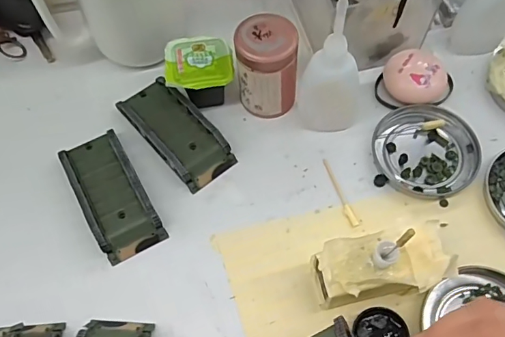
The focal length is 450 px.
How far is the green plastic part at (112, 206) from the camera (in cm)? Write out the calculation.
Opposite edges: (84, 142), (139, 252)
True size ~ 8.9 cm
Size in the image = sqrt((139 - 84)**2 + (252 - 142)**2) = 123 px
Distance = focal length * true size / size in the image = 450 * 8.9 / 123 = 32.6 cm
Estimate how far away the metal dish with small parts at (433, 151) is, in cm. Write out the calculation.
Opposite edges: (371, 150), (481, 150)
True size ~ 8.4 cm
Size in the image = 481 - 371 = 110 px
Distance = focal length * true size / size in the image = 450 * 8.4 / 110 = 34.4 cm
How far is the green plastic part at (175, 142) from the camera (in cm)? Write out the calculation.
Opposite edges: (140, 90), (218, 176)
True size ~ 8.9 cm
Size in the image = sqrt((218 - 140)**2 + (176 - 90)**2) = 116 px
Distance = focal length * true size / size in the image = 450 * 8.9 / 116 = 34.5 cm
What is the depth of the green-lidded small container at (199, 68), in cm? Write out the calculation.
Opposite edges: (200, 36), (200, 108)
True size ~ 5.6 cm
Size in the image = 108 - 36 = 72 px
Distance = focal length * true size / size in the image = 450 * 5.6 / 72 = 35.0 cm
